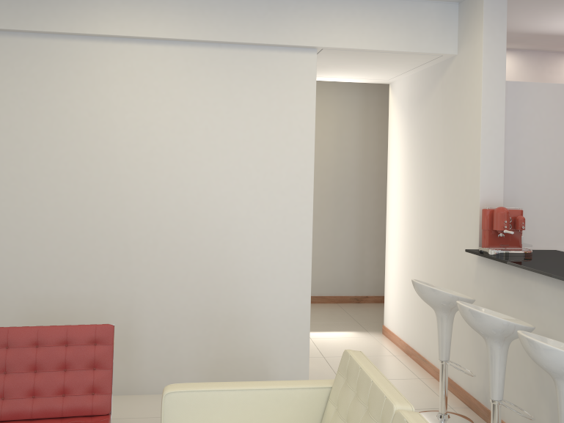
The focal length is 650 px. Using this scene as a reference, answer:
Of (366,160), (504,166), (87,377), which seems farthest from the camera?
(366,160)

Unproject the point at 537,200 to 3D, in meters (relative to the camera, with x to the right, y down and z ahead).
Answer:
(2.02, -0.09, 5.12)

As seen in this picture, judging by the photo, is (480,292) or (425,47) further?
(425,47)

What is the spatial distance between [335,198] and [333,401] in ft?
19.2

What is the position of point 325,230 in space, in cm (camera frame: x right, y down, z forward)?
(58, 25, 881)

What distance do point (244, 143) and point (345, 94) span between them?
12.8 ft

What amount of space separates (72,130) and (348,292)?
196 inches

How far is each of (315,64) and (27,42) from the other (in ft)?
7.32

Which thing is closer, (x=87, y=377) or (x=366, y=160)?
(x=87, y=377)

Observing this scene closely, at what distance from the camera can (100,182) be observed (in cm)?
502

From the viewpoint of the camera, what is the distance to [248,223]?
17.1ft

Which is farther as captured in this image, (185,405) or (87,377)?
(87,377)

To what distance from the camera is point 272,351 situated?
529 cm

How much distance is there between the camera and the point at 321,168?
8.75 m

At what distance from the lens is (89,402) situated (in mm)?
3831

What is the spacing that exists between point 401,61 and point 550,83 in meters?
1.26

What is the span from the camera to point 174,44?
5026 mm

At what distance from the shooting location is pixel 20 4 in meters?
4.77

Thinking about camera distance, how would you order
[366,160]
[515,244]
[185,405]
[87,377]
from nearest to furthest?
[185,405]
[87,377]
[515,244]
[366,160]

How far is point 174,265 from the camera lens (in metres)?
5.14

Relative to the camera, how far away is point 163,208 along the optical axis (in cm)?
510

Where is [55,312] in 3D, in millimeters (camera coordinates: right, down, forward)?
(-1721, 764, 5034)

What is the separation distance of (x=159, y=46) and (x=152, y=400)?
2.71 metres
